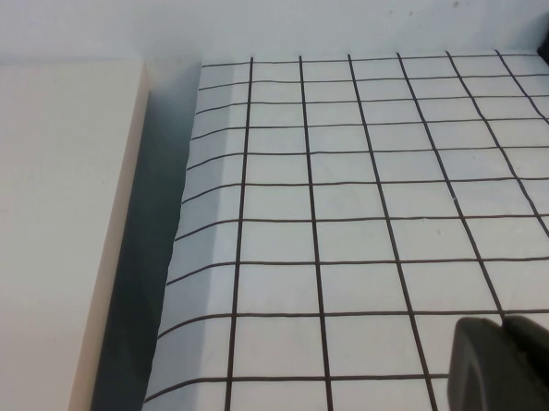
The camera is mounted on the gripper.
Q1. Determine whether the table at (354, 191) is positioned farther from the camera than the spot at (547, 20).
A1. no

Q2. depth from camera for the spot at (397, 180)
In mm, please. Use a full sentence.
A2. The spot at (397, 180) sits 445mm from the camera.

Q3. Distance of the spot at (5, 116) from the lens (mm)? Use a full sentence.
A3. The z-distance from the camera to the spot at (5, 116) is 502mm.

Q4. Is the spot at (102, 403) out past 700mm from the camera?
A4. no

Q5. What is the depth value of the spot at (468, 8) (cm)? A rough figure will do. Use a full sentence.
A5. The depth of the spot at (468, 8) is 59cm.

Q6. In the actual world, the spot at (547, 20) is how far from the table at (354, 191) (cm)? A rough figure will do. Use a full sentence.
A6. The direct distance between the spot at (547, 20) and the table at (354, 191) works out to 34cm.

